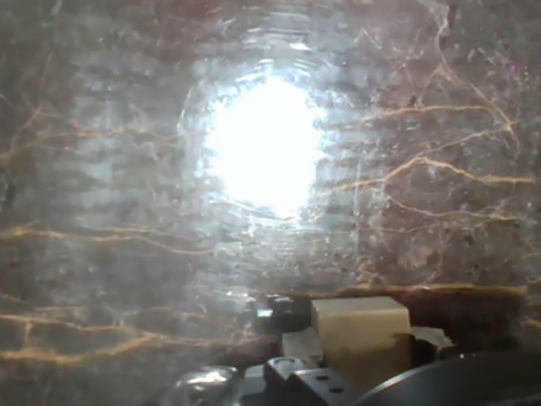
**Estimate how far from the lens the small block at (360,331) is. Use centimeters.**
17.5 centimeters.

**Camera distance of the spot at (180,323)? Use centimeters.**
23.0 centimeters.

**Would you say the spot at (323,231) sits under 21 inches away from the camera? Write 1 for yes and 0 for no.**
1

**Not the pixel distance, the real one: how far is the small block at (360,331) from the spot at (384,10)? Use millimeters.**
125 millimeters.

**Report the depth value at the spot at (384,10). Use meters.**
0.231 meters.

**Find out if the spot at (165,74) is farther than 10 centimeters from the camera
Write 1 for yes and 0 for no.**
1

